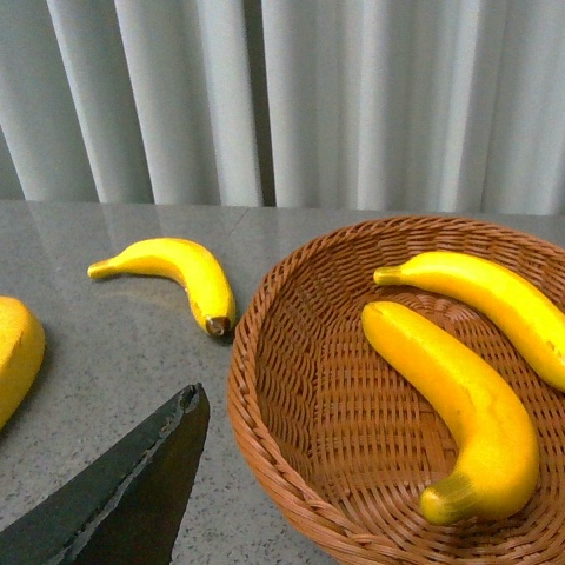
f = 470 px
### Suppose you drive the end effector forward by 6 centimeters. Would you still come up short of the wicker basket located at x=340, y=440?
yes

### How much approach distance remains between the fingertips and the yellow banana located at x=547, y=340?
about 17.1 centimeters

### In the wrist cam, what up/down offset separates the end effector's pointing axis from the wicker basket?
14.0 centimeters down

### left shift needed to align gripper with the wicker basket?
yes

### Test item: indicate whether the yellow banana located at x=547, y=340 is located left or right of the gripper.
right

